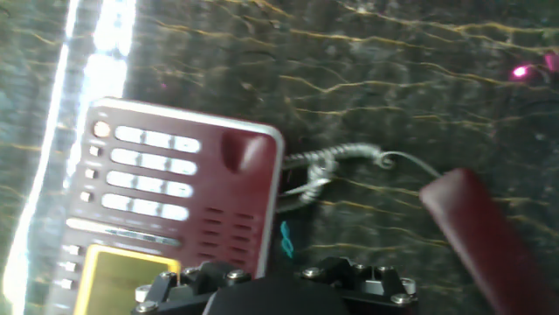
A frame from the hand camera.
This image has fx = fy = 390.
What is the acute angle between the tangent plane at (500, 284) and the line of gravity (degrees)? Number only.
87

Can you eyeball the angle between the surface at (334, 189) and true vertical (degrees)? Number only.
90

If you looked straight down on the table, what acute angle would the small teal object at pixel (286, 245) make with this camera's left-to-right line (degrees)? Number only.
76

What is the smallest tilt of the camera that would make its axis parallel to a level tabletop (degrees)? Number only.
85

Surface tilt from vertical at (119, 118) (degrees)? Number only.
83

